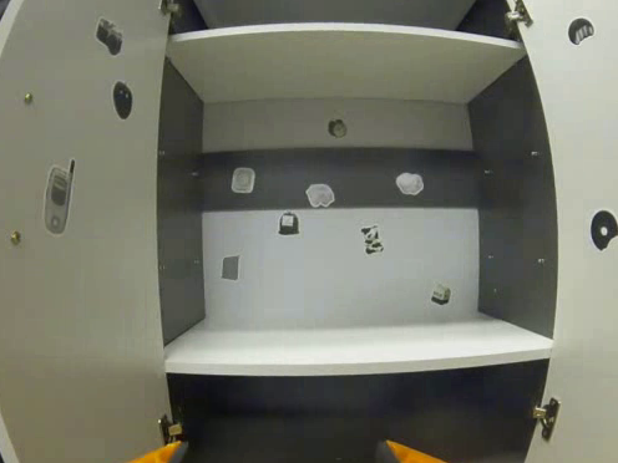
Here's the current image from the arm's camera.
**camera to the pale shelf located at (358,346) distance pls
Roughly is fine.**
It's about 47cm away.

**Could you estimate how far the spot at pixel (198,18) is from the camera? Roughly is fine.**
Maybe 62cm.

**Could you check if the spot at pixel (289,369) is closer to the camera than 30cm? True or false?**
false

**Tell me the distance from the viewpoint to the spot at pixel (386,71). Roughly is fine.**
It's roughly 60cm from the lens.

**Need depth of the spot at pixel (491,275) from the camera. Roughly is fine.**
Maybe 63cm.

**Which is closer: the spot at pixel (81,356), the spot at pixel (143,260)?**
The closer one is the spot at pixel (81,356).

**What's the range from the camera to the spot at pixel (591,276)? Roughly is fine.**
34cm or so.

